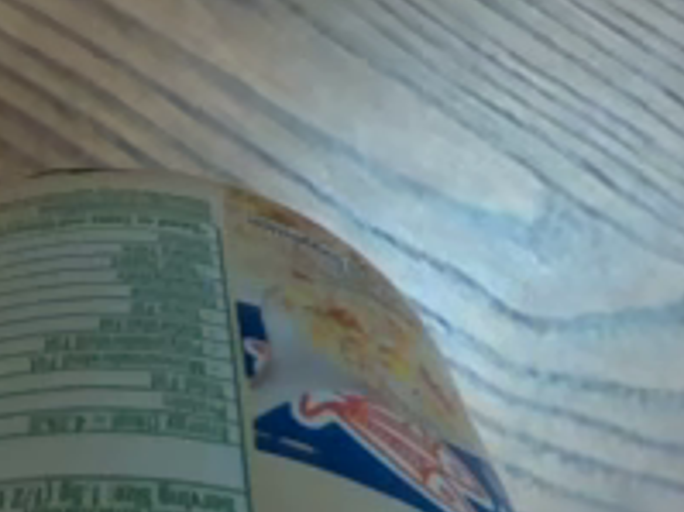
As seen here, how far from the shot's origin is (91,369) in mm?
75

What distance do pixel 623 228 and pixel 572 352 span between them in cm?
2.7

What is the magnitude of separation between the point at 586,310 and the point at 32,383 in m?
0.186

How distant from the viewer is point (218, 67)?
22.7 cm

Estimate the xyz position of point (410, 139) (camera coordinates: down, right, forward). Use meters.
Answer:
(-0.024, 0.013, 0.236)

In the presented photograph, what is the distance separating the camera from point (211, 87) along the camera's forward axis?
0.747ft

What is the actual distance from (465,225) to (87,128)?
0.080 meters

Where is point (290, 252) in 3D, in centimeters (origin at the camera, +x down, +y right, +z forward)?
(0.0, -0.5, 9.6)

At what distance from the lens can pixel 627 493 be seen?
0.826 feet

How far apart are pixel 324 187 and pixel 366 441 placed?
15.7 cm

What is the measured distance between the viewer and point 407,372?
0.302 ft

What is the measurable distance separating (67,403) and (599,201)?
0.614 ft

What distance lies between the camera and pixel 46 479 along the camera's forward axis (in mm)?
66

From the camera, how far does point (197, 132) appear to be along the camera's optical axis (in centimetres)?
22.8

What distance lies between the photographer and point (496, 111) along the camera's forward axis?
9.40 inches

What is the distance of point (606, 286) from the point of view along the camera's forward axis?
0.809 ft

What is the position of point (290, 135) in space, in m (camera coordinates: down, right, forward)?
(-0.025, -0.011, 0.231)
